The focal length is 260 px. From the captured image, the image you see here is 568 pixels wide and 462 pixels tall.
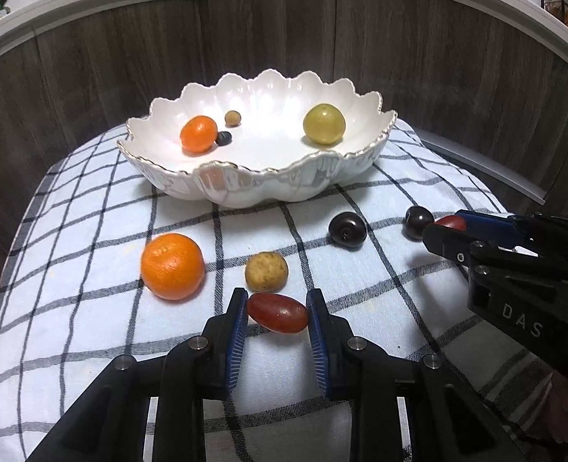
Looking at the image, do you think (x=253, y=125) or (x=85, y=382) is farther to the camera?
(x=253, y=125)

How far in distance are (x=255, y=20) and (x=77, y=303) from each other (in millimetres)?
637

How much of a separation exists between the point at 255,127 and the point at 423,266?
26.6 cm

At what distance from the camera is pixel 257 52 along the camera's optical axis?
1.666ft

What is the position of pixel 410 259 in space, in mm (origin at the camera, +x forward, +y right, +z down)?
(176, 97, 21)

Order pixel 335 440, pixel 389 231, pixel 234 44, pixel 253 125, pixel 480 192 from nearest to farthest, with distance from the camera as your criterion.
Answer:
pixel 335 440 < pixel 389 231 < pixel 480 192 < pixel 253 125 < pixel 234 44

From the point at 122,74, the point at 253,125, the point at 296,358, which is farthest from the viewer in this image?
the point at 122,74

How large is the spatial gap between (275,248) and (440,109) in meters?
0.48

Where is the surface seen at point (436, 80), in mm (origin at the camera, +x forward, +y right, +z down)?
(371, 304, -297)

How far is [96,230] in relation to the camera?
200 mm

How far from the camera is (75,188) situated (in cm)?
24.9

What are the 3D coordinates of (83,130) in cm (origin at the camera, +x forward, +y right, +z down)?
(37.6, -41.5, -21.0)

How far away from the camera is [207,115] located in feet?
1.03

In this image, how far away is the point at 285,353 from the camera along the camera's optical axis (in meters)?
0.13

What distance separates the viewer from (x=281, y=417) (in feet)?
0.35

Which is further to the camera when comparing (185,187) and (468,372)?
(185,187)

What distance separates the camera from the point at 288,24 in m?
0.42

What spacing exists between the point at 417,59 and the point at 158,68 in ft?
1.92

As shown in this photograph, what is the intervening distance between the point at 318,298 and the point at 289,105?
1.001ft

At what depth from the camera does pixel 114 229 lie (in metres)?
0.20

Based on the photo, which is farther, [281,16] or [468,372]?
[281,16]

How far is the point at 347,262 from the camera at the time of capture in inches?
6.99

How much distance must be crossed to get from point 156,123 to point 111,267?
18.4cm
